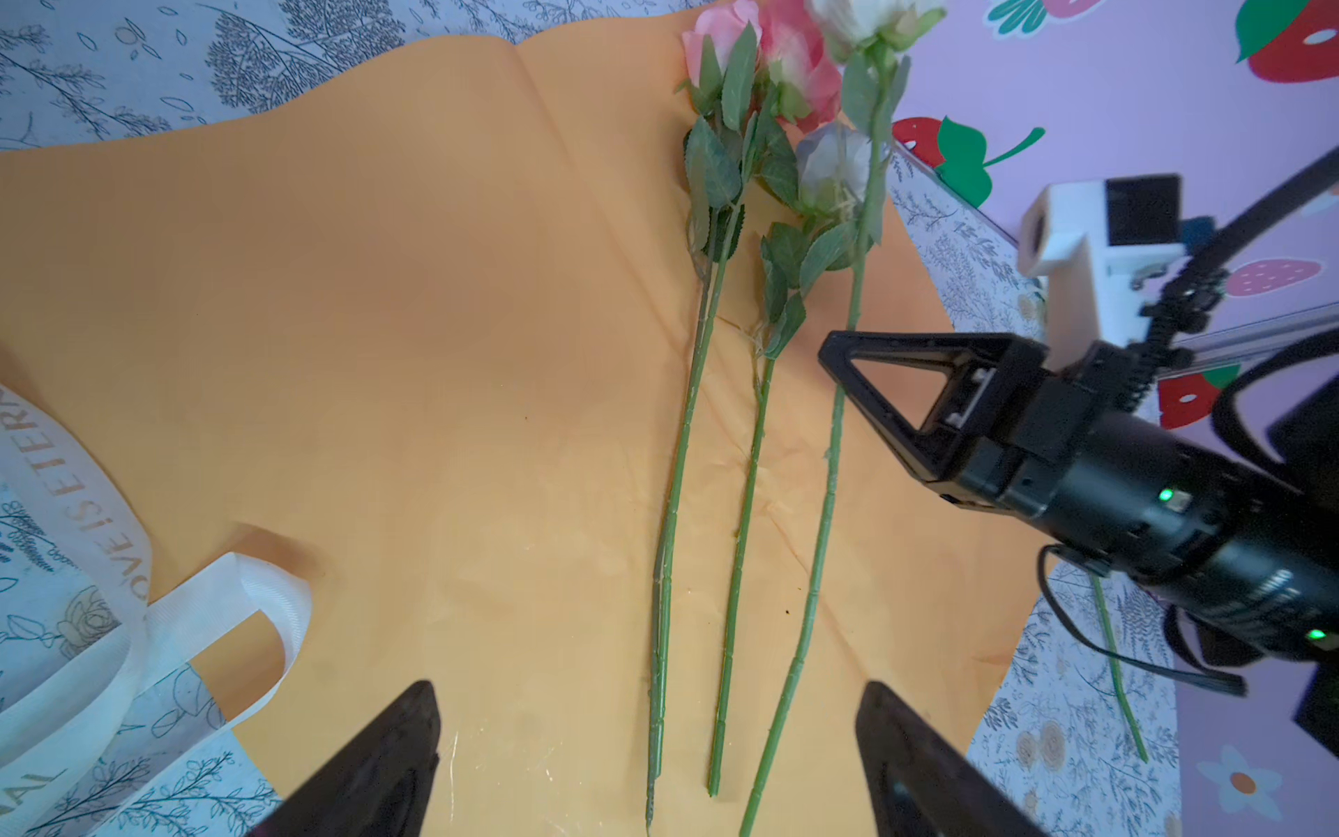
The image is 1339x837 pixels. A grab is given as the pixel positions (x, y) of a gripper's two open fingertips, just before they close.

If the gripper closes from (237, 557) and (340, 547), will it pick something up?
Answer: No

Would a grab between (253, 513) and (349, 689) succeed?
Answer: No

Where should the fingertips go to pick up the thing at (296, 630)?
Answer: [[233, 640], [347, 631]]

